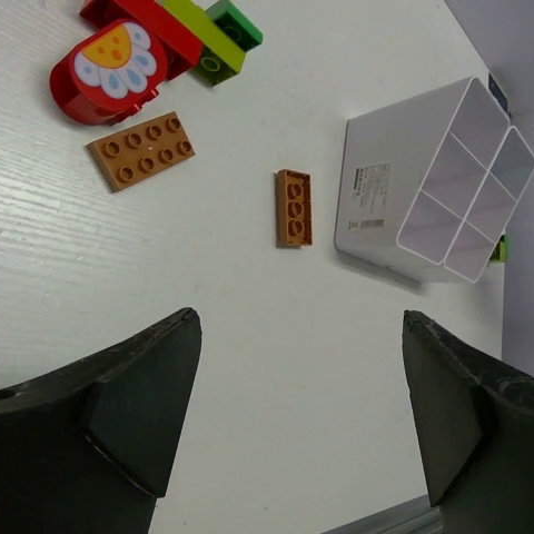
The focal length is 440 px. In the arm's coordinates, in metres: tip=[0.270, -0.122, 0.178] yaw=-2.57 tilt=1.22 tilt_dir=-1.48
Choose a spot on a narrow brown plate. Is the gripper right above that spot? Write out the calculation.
Narrow brown plate: pixel (294, 208)
Spot straight below the gripper: (87, 317)
Offset right in the image ≈ 0.159 m
Offset up in the image ≈ 0.093 m
Image right, in the arm's axes = (cos(yaw), sin(yaw)) = (cos(-2.57), sin(-2.57)) = (-0.841, -0.541)
Image up, in the arm's axes = (-sin(yaw), cos(yaw)) = (0.541, -0.841)
Move = offset right × image right + offset up × image up = 0.159 × (-0.841, -0.541) + 0.093 × (0.541, -0.841) = (-0.083, -0.164) m
Target = tip + move = (0.270, -0.122) + (-0.083, -0.164) = (0.187, -0.286) m
Length of the move = √((-0.083)² + (-0.164)²) = 0.184 m
Lined up (within 0.02 m)? 0.184 ≥ 0.02, so no
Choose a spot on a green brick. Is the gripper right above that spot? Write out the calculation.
Green brick: pixel (235, 22)
Spot straight below the gripper: (87, 317)
Offset right in the image ≈ 0.065 m
Offset up in the image ≈ 0.199 m
Image right, in the arm's axes = (cos(yaw), sin(yaw)) = (cos(-2.57), sin(-2.57)) = (-0.841, -0.541)
Image up, in the arm's axes = (-sin(yaw), cos(yaw)) = (0.541, -0.841)
Move = offset right × image right + offset up × image up = 0.065 × (-0.841, -0.541) + 0.199 × (0.541, -0.841) = (0.053, -0.203) m
Target = tip + move = (0.270, -0.122) + (0.053, -0.203) = (0.323, -0.325) m
Length of the move = √(0.053² + (-0.203)²) = 0.210 m
Lined up (within 0.02 m)? 0.210 ≥ 0.02, so no
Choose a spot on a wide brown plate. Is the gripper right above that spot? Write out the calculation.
Wide brown plate: pixel (142, 150)
Spot straight below the gripper: (87, 317)
Offset right in the image ≈ 0.023 m
Offset up in the image ≈ 0.106 m
Image right, in the arm's axes = (cos(yaw), sin(yaw)) = (cos(-2.57), sin(-2.57)) = (-0.841, -0.541)
Image up, in the arm's axes = (-sin(yaw), cos(yaw)) = (0.541, -0.841)
Move = offset right × image right + offset up × image up = 0.023 × (-0.841, -0.541) + 0.106 × (0.541, -0.841) = (0.038, -0.102) m
Target = tip + move = (0.270, -0.122) + (0.038, -0.102) = (0.308, -0.224) m
Length of the move = √(0.038² + (-0.102)²) = 0.109 m
Lined up (within 0.02 m)? 0.109 ≥ 0.02, so no
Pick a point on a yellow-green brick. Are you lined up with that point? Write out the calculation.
Yellow-green brick: pixel (196, 28)
Spot straight below the gripper: (87, 317)
Offset right in the image ≈ 0.040 m
Offset up in the image ≈ 0.187 m
Image right, in the arm's axes = (cos(yaw), sin(yaw)) = (cos(-2.57), sin(-2.57)) = (-0.841, -0.541)
Image up, in the arm's axes = (-sin(yaw), cos(yaw)) = (0.541, -0.841)
Move = offset right × image right + offset up × image up = 0.040 × (-0.841, -0.541) + 0.187 × (0.541, -0.841) = (0.068, -0.179) m
Target = tip + move = (0.270, -0.122) + (0.068, -0.179) = (0.338, -0.301) m
Length of the move = √(0.068² + (-0.179)²) = 0.191 m
Lined up (within 0.02 m)? 0.191 ≥ 0.02, so no
